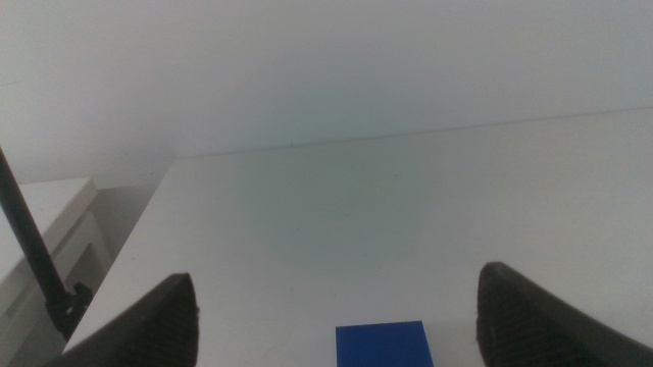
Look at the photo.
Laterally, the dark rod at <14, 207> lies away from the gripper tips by 0.293 m to the left.
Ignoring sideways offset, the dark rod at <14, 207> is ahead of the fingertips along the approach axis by 0.295 m.
